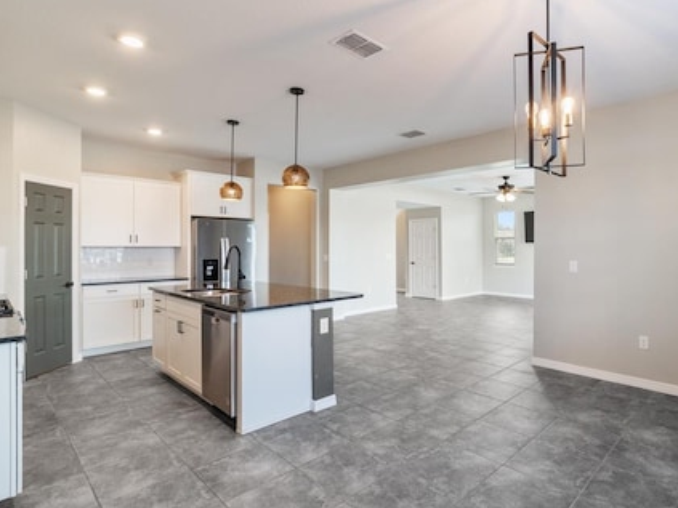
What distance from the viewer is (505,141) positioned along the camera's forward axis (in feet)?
15.2

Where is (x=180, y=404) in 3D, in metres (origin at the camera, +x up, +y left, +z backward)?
(-1.28, 1.29, -3.79)

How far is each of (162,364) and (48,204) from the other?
84.0 inches

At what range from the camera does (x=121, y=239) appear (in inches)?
228

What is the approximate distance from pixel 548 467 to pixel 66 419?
3552mm

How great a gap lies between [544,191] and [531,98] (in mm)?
2756

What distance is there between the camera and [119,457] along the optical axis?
9.52ft

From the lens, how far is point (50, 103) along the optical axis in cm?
452

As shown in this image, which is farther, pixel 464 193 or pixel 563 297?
pixel 464 193

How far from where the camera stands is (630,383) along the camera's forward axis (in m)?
3.61

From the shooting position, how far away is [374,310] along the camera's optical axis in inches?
327

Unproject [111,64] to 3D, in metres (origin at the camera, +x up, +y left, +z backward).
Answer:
(1.47, 1.71, -3.50)

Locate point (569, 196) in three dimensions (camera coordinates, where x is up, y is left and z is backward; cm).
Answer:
(61, -245, -405)

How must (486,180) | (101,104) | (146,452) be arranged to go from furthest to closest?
(486,180), (101,104), (146,452)

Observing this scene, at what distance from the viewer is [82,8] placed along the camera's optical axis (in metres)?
2.70

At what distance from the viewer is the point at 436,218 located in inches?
393

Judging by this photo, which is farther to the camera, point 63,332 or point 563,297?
point 63,332

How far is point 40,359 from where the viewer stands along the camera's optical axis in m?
4.81

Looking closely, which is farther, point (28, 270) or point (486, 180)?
point (486, 180)

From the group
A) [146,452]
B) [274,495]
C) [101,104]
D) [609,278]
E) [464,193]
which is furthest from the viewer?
[464,193]

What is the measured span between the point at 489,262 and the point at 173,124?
27.4 ft

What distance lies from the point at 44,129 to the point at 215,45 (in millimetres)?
2834

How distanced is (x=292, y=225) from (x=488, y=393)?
575cm
